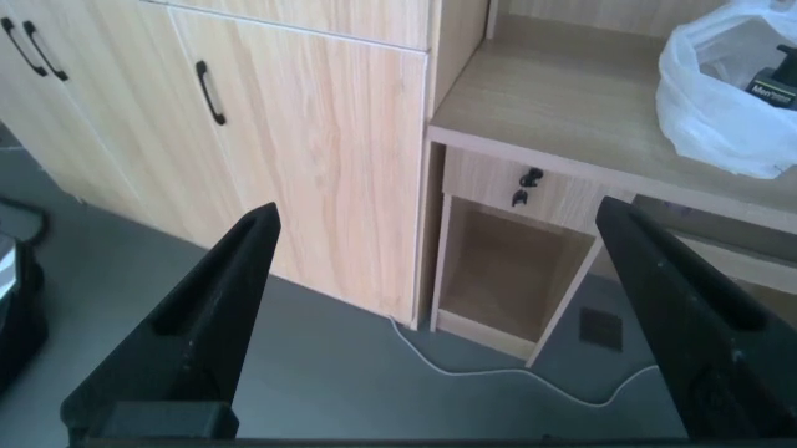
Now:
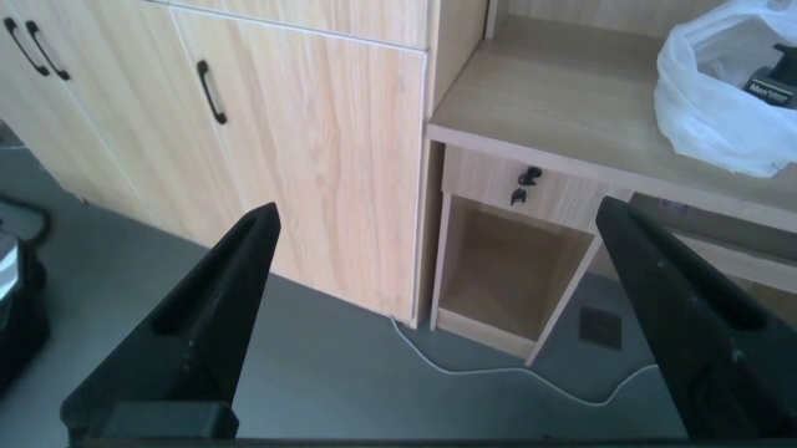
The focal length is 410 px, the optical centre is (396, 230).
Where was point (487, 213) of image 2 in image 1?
[488, 214]
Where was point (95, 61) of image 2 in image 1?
[93, 62]
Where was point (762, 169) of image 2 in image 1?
[765, 171]
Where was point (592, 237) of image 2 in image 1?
[593, 238]
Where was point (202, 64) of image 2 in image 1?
[201, 65]
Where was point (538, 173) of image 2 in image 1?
[539, 175]
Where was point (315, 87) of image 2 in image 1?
[315, 88]
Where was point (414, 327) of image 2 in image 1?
[414, 329]
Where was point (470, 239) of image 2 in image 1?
[470, 240]
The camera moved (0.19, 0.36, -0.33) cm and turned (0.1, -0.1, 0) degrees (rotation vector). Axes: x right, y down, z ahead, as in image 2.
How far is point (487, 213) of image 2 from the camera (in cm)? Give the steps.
Match in image 1: (488, 214)
Lens distortion: small
Without the rotation = (488, 214) rotated by (-0.1, 0.1, 0) degrees = (489, 215)
Disparity in x = 489 - 487 = 2 px, too small to triangulate
Depth: about 112.7 cm
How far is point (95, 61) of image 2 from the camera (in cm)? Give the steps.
Match in image 1: (93, 62)
Lens distortion: small
Without the rotation = (93, 62) rotated by (-0.1, 0.1, 0) degrees = (94, 63)
Disparity in y = 63 - 61 = 2 px, too small to triangulate
Depth: about 75.2 cm
